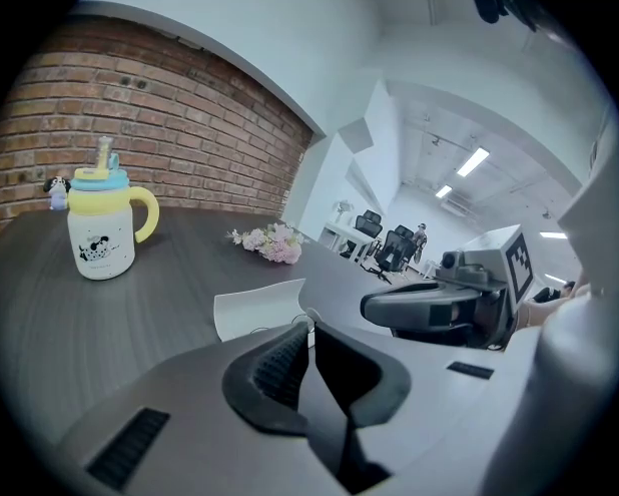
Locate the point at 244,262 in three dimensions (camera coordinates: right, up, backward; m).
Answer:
(-0.162, -0.035, -0.360)

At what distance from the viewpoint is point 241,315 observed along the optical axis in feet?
0.700

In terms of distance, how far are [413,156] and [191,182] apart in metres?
4.736

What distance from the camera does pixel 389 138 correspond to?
6.567 ft

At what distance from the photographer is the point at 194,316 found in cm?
17.8

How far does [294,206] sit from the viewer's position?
1.139 m

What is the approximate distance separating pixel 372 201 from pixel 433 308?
3.619 m

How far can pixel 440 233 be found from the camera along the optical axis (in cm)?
398.4

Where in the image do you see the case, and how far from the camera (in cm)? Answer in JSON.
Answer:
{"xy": [255, 307], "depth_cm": 23.3}

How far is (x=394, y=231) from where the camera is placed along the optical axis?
2.416 m

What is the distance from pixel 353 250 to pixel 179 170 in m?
2.893

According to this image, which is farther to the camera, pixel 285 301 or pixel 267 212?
pixel 267 212

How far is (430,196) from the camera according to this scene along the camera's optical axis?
13.375 feet

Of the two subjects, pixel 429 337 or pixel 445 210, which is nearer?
pixel 429 337

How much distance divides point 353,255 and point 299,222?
0.790 meters

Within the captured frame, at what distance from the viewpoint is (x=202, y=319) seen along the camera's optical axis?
7.14 inches

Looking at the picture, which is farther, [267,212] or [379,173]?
[379,173]

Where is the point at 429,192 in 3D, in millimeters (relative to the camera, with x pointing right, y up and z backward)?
(3903, 1811, -4047)
